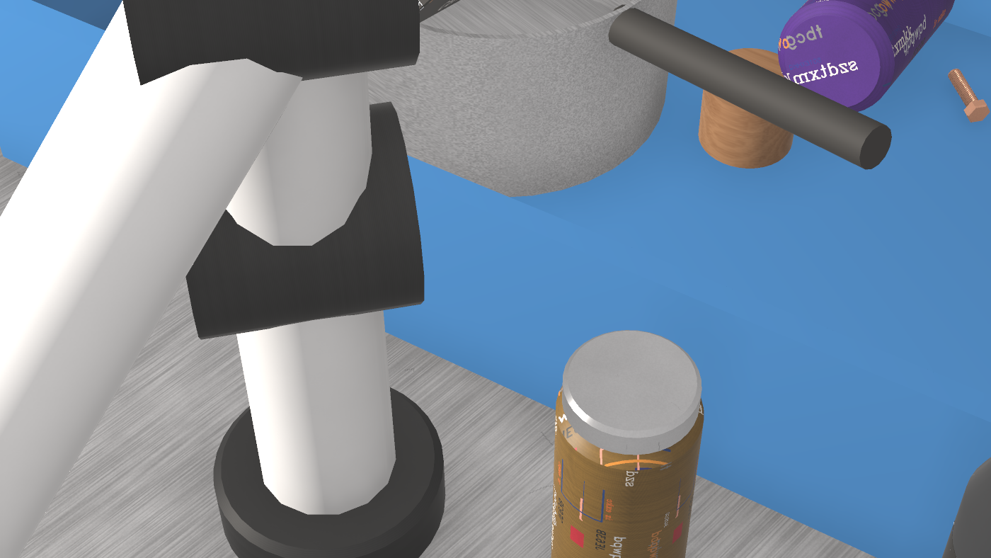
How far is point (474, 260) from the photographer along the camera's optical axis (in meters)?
0.787

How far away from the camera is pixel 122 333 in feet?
1.778

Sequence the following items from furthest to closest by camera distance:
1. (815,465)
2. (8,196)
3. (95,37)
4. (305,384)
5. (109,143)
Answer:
(8,196) → (95,37) → (815,465) → (305,384) → (109,143)

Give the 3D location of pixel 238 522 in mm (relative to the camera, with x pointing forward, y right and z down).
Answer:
(748, -115, 109)

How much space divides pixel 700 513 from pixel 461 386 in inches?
5.44

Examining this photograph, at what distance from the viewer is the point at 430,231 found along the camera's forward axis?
31.12 inches

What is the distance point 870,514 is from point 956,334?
0.487 feet

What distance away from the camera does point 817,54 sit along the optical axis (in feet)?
2.940

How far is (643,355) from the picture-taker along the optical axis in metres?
0.681

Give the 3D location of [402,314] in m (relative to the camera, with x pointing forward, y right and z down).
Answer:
(0.849, -0.047, 0.018)

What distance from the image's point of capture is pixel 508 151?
90.5 cm

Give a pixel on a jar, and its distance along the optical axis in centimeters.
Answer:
(626,448), 66.0 centimeters

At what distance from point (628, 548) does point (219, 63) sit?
299 mm

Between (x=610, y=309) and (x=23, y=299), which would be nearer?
(x=23, y=299)

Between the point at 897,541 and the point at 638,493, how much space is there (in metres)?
0.150

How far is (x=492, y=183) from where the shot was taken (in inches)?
36.36

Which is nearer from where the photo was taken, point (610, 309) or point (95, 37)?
point (610, 309)

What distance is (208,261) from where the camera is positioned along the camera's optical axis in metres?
0.612
